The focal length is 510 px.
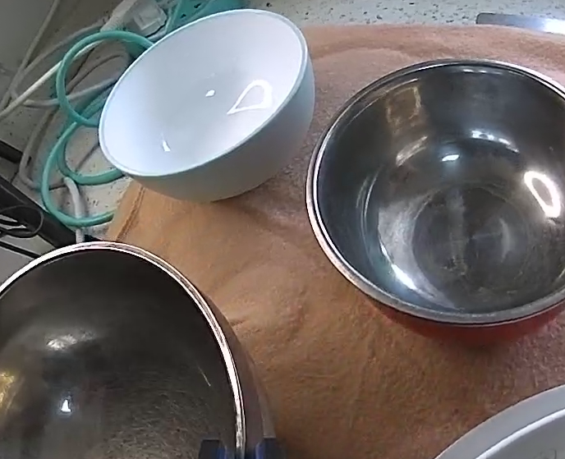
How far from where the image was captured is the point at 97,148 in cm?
39.7

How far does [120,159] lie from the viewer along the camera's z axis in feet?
0.744

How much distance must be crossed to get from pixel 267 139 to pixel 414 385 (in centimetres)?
11.4

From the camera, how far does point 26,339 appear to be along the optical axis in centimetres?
18.6

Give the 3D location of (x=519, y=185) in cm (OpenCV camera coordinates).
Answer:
(9.4, -2.1, 18.7)

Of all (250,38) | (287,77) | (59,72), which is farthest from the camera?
(59,72)

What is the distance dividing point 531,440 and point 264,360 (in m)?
0.122

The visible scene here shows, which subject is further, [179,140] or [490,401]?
[179,140]

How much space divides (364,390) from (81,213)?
249 mm

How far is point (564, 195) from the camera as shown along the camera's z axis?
171 mm

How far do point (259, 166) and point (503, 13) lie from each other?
0.239m

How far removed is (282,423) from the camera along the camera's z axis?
0.198 metres

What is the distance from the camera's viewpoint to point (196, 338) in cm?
16.7

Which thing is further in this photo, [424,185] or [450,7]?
[450,7]

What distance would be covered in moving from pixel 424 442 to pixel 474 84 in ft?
0.458

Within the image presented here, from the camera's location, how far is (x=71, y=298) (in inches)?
7.22

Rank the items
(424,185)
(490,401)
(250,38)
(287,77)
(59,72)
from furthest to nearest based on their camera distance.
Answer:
(59,72)
(250,38)
(287,77)
(424,185)
(490,401)

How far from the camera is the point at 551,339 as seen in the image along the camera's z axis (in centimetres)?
17.3

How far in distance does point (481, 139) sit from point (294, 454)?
0.148m

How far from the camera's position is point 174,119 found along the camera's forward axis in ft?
0.857

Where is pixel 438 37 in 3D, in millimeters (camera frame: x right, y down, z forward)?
(93, -117, 278)

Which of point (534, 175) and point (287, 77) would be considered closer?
point (534, 175)

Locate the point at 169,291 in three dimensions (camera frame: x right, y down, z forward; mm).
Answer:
(-37, 20, 164)
